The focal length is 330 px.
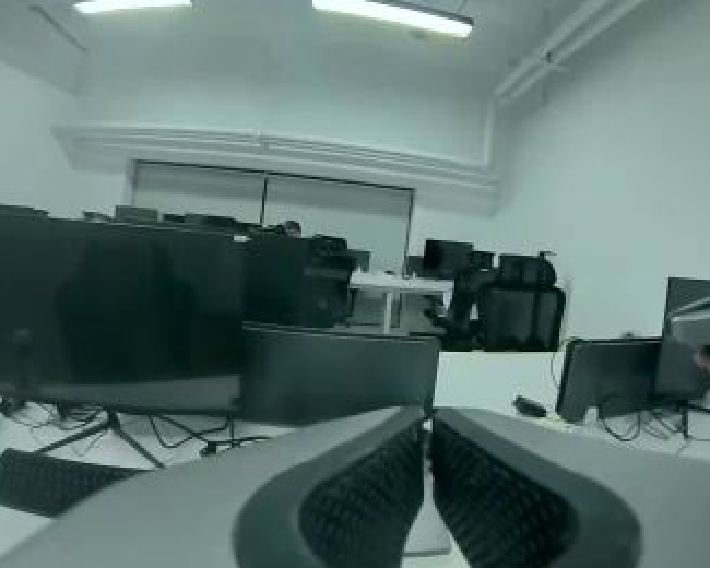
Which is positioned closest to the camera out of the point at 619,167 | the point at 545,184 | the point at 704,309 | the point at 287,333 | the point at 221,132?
the point at 704,309

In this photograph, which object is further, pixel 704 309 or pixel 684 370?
pixel 684 370

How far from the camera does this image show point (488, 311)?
154.3 cm

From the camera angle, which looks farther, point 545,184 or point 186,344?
point 545,184

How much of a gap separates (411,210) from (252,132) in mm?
1995

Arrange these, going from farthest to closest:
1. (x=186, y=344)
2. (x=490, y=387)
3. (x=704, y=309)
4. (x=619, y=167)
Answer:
(x=619, y=167) > (x=490, y=387) > (x=186, y=344) > (x=704, y=309)

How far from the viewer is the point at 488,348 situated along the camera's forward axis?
5.087 ft

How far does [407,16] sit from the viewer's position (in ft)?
6.174

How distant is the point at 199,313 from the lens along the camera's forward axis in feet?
2.082

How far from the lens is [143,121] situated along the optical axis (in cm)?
353.0

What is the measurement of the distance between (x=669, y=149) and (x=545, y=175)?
1.380 metres

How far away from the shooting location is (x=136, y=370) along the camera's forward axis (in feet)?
2.027

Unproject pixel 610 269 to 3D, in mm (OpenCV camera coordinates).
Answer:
(1695, -54, 1793)

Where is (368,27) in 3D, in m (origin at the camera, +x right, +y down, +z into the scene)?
(0.033, -2.625, 2.801)

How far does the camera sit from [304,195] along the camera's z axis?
392.8 centimetres

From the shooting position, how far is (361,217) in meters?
3.937

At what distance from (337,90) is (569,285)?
3165mm

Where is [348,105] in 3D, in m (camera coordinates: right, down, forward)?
(-0.131, -2.006, 3.425)

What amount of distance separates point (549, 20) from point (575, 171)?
147.6cm

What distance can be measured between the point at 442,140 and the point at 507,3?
1651 mm

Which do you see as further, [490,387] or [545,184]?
[545,184]

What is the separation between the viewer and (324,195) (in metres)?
3.918

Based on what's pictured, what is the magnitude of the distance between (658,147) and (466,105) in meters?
2.467
